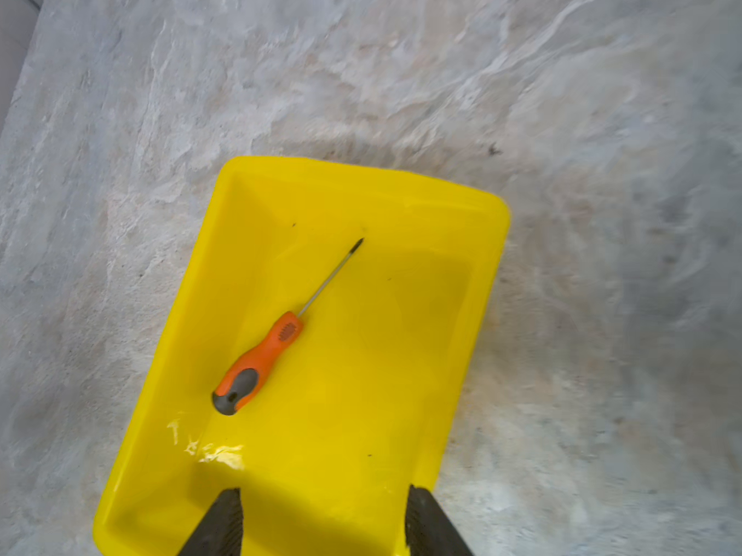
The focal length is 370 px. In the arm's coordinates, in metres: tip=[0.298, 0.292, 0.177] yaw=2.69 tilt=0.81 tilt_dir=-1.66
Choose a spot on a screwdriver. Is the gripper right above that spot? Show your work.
Screwdriver: pixel (266, 355)
Going straight down, the gripper lands at: (409, 445)
Gap right in the image ≈ -0.096 m
Gap up in the image ≈ 0.057 m
Image right, in the arm's axes = (cos(yaw), sin(yaw)) = (cos(2.69), sin(2.69)) = (-0.900, 0.436)
Image up, in the arm's axes = (-sin(yaw), cos(yaw)) = (-0.436, -0.900)
Move = gap right × image right + gap up × image up = -0.096 × (-0.900, 0.436) + 0.057 × (-0.436, -0.900) = (0.062, -0.093) m
Target = tip + move = (0.298, 0.292) + (0.062, -0.093) = (0.360, 0.199) m
Length of the move = √(0.062² + (-0.093)²) = 0.112 m
Lined up (within 0.02 m)? 0.112 ≥ 0.02, so no
